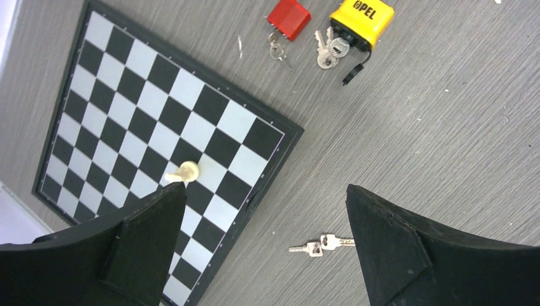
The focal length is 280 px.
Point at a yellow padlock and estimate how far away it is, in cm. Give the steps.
Pixel: (360, 19)
Edges: (331, 25), (372, 49)
Size in pixels = √((372 − 331)² + (49 − 25)²) = 48 px
Actual size ≈ 4.5 cm
Distance = focal length × actual size / size in pixels = 280 × 4.5 / 48 = 26.2 cm
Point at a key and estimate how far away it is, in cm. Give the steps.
Pixel: (312, 248)
Edges: (288, 249), (321, 249)
Size in pixels = 321 − 288 = 33 px
Actual size ≈ 3.9 cm
Distance = focal length × actual size / size in pixels = 280 × 3.9 / 33 = 33.1 cm
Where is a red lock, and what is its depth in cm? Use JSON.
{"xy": [289, 17], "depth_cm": 26.9}
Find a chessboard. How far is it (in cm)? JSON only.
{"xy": [151, 114], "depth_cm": 33.6}
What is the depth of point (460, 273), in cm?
6.0
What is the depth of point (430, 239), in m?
0.072
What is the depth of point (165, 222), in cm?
12.0
